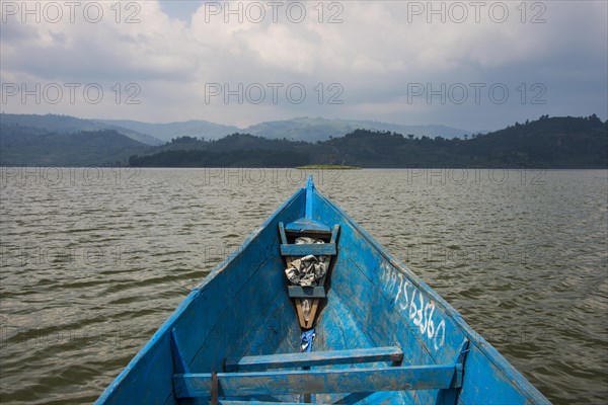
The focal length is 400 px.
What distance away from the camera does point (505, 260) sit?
1383 centimetres

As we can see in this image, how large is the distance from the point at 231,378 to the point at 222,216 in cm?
2029

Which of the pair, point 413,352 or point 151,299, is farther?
point 151,299

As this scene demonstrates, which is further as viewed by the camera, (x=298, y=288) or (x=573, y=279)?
(x=573, y=279)

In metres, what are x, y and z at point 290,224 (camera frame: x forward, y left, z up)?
(7.73, 0.27, -0.42)

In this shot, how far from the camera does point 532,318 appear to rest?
8.95 m

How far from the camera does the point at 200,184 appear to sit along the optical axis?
5784 centimetres

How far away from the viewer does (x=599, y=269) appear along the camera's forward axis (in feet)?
41.9

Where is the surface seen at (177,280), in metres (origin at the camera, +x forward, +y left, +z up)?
(10.91, 3.47, -2.16)

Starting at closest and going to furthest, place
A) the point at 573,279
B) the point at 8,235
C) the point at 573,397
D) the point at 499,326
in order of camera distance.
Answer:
1. the point at 573,397
2. the point at 499,326
3. the point at 573,279
4. the point at 8,235

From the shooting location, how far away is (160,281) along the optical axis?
10773 millimetres

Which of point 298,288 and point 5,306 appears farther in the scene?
point 5,306

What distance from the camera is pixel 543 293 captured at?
10.6m

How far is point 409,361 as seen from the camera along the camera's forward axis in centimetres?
442

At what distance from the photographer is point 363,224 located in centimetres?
2055

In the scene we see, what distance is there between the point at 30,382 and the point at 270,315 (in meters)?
3.84

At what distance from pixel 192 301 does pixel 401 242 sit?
1338 cm

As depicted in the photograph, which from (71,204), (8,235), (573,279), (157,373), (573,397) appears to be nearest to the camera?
(157,373)

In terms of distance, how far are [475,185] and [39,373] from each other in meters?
59.7

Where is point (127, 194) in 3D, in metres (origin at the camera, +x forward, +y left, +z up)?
(37.75, 16.84, 0.72)

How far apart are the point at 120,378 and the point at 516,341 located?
7.67 m

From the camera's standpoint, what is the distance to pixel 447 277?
11539 mm

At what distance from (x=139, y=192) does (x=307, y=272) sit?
38.2m
